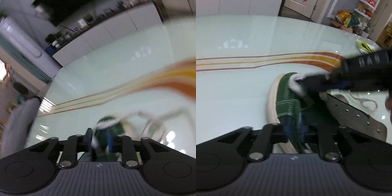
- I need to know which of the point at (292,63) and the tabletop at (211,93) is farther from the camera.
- The point at (292,63)
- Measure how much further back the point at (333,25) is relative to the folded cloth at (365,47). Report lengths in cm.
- 156.6 centimetres
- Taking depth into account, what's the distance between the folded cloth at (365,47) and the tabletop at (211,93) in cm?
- 69.2 centimetres
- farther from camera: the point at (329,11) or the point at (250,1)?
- The point at (329,11)
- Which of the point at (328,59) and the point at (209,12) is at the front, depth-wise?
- The point at (328,59)
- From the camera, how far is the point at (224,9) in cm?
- 112.4 centimetres
